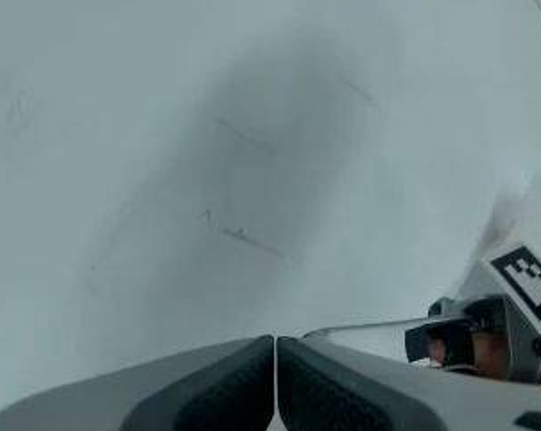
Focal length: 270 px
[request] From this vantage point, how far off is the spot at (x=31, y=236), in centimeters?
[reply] I'd say 29.9 centimeters.
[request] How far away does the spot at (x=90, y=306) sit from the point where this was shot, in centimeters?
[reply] The spot at (x=90, y=306) sits about 33.1 centimeters away.
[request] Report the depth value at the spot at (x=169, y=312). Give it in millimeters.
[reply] 366 millimeters, roughly.
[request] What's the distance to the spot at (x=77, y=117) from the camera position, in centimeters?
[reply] Approximately 30.7 centimeters.
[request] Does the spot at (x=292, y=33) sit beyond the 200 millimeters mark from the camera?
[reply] yes
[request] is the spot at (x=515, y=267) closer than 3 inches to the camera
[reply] no
